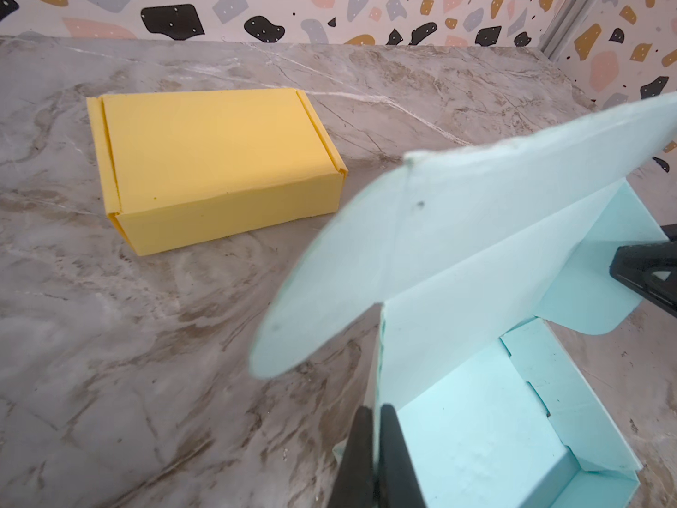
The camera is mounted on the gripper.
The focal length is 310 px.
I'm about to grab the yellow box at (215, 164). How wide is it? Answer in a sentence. From the image, the width of the yellow box at (215, 164) is estimated at 0.109 metres.
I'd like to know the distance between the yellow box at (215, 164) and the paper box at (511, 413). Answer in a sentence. The paper box at (511, 413) lies at a distance from the yellow box at (215, 164) of about 0.256 metres.
